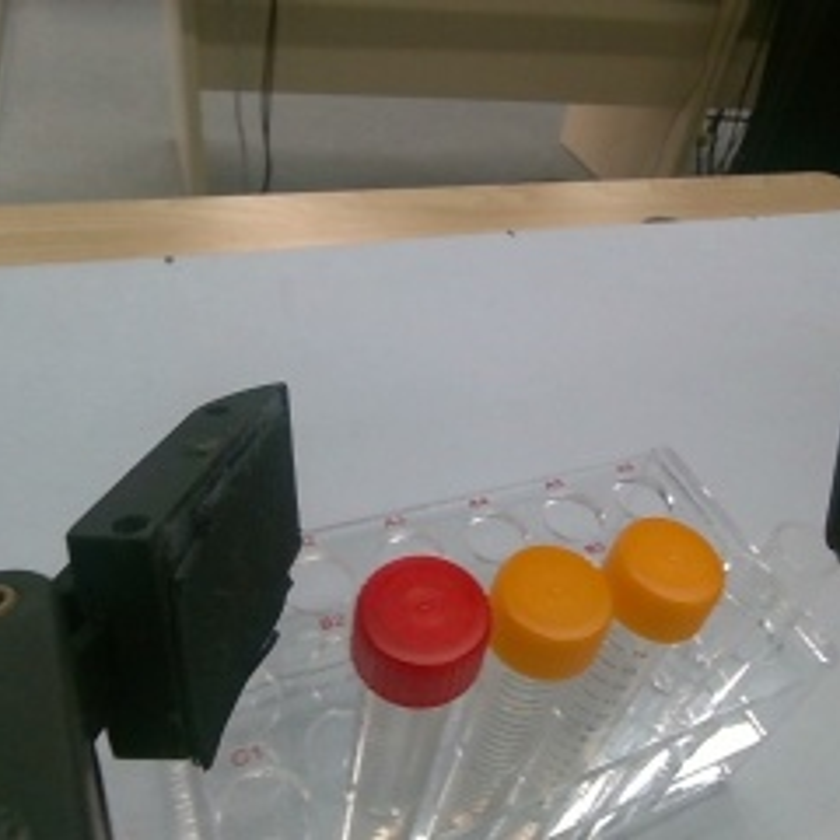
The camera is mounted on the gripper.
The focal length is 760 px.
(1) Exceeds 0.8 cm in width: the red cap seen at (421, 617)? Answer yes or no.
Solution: Yes
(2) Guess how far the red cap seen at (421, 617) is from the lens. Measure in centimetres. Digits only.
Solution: 11.2
